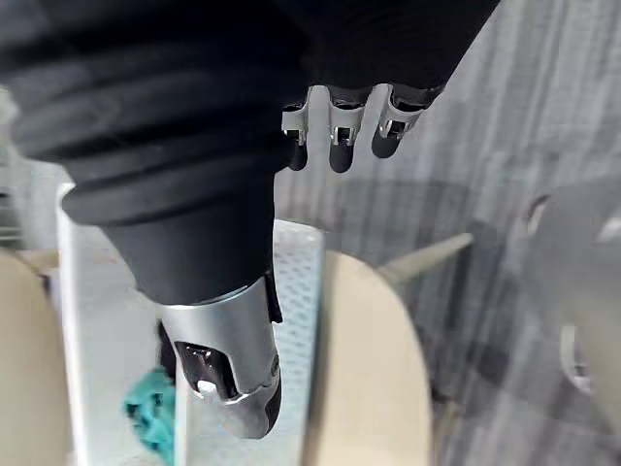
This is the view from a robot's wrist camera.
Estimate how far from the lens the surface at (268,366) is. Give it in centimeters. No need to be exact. 8
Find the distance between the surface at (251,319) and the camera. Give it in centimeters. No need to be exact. 7
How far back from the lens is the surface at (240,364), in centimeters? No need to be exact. 7
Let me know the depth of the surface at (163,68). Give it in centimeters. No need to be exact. 4
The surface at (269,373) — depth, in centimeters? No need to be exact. 8
